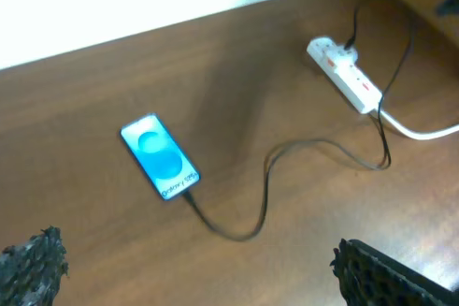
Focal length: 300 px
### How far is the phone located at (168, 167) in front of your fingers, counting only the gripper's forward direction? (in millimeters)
Roughly 384 mm.

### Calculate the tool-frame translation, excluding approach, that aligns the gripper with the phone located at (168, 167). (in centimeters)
It's 6.4 cm left and 19.3 cm down.

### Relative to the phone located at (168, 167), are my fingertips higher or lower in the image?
The fingertips are lower in the image.

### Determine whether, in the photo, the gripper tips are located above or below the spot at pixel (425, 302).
In the photo, the gripper tips are above the spot at pixel (425, 302).

